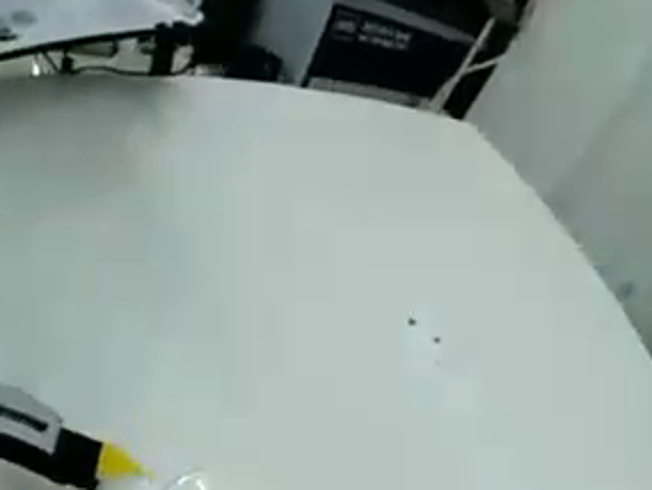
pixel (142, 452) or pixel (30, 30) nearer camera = pixel (142, 452)
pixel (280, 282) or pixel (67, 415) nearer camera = pixel (67, 415)
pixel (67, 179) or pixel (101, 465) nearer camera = pixel (101, 465)
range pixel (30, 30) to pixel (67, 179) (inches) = 7.0
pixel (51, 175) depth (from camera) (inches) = 16.9
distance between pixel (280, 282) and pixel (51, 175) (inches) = 10.1
